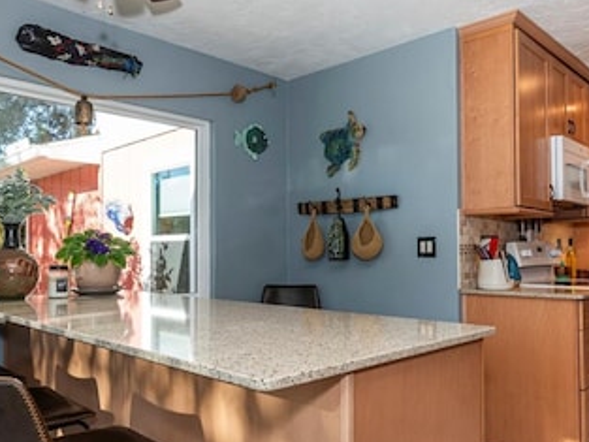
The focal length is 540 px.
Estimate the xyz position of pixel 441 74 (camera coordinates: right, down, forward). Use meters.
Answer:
(0.89, -0.88, 3.33)

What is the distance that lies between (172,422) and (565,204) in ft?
9.96

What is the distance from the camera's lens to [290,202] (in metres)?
4.19

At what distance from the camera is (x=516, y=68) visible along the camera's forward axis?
121 inches

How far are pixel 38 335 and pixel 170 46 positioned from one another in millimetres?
2020

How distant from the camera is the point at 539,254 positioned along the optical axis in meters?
3.75

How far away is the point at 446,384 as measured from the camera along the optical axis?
4.57 feet

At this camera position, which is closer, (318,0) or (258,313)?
(258,313)

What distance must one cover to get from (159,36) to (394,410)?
291cm

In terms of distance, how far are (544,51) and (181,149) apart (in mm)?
2478

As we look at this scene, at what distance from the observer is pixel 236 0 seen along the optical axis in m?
2.94

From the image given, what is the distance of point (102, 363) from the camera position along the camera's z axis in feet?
6.32

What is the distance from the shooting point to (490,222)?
355 cm

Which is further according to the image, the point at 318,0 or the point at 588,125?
the point at 588,125

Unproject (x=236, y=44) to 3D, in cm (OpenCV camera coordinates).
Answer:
(-38, -113, 353)

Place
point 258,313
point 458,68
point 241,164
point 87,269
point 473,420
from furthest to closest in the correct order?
point 241,164 > point 458,68 > point 87,269 > point 258,313 > point 473,420

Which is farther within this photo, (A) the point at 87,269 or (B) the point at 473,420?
(A) the point at 87,269

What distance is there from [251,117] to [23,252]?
199 cm

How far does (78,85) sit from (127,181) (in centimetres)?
99

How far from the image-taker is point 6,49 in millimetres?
2818

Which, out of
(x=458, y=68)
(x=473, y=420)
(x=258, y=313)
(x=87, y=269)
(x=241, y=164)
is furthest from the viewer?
(x=241, y=164)

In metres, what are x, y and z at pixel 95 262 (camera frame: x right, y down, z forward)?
(-0.99, 0.21, 2.67)

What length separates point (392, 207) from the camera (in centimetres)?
354
